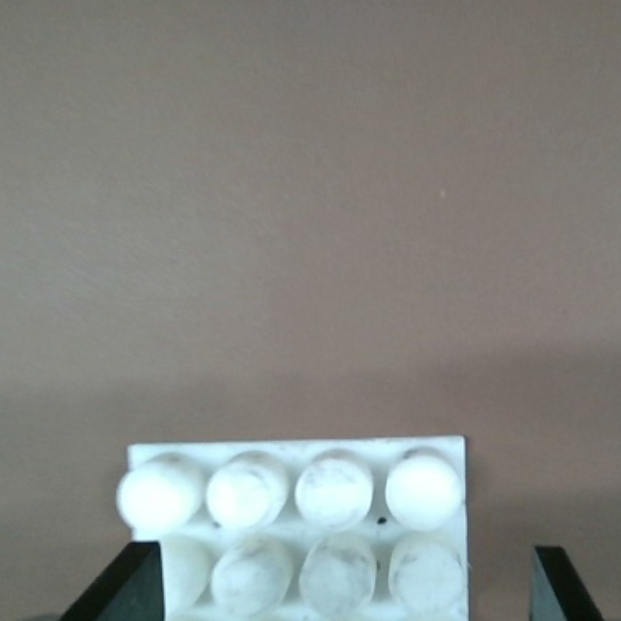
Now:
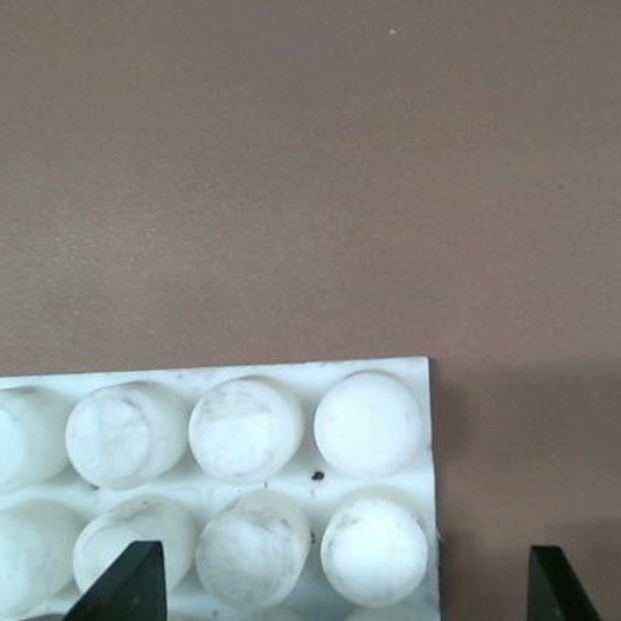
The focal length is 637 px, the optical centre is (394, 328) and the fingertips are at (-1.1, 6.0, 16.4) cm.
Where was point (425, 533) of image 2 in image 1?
[460, 566]
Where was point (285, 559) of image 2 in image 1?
[364, 584]
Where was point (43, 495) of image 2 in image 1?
[184, 533]
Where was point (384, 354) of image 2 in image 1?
[432, 432]
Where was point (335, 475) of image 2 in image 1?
[395, 523]
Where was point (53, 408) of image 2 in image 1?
[194, 473]
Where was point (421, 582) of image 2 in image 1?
[457, 600]
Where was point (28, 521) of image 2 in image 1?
[178, 554]
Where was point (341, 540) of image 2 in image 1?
[404, 572]
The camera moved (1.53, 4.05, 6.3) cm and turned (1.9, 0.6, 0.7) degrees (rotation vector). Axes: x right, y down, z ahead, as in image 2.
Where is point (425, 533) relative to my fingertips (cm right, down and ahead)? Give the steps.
Same point in image 1: (460, 566)
Lens distortion: small
With the camera's turn undone = (460, 566) rotated by (-1.9, -0.6, -0.7) degrees = (457, 589)
Disparity in y = 589 - 533 = 56 px
Pixels from centre = 589 - 328 = 261 px
Depth = (focal length × move down - pixels from centre × move ahead) / disparity = (637 × 4.05 - 261 × 6.3) / 56 = (2579.85 - 1644.3) / 56 = 935.55 / 56 = 16.7 cm
Right of the camera = (x - centre x) × depth / focal length = (425 - 394) × 16.7 / 637 = 0.8 cm
Down from the camera = (y - centre y) × depth / focal length = (533 - 328) × 16.7 / 637 = 5.4 cm
Offset = (right, down, depth) - fingertips = (0.8, 5.4, 16.7) - (-1.1, 6.0, 16.4) = (1.9, -0.6, 0.3) cm
Would the fingertips close on that exact spot? yes
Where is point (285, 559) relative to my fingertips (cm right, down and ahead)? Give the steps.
Same point in image 1: (364, 584)
Lens distortion: small
With the camera's turn undone = (364, 584) rotated by (-1.9, -0.6, -0.7) degrees = (360, 609)
Disparity in x = 360 - 285 = 75 px
Pixels from centre = 360 - 394 = -34 px
Depth = (focal length × move right - pixels from centre × move ahead) / disparity = (637 × 1.53 - (-34) × 6.3) / 75 = (974.61 - (-214.2)) / 75 = 1188.81 / 75 = 15.9 cm
Right of the camera = (x - centre x) × depth / focal length = (285 - 394) × 15.9 / 637 = -2.7 cm
Down from the camera = (y - centre y) × depth / focal length = (559 - 328) × 15.9 / 637 = 5.8 cm
Offset = (right, down, depth) - fingertips = (-2.7, 5.8, 15.9) - (-1.1, 6.0, 16.4) = (-1.6, -0.2, -0.5) cm
Would the fingertips close on that exact spot? yes
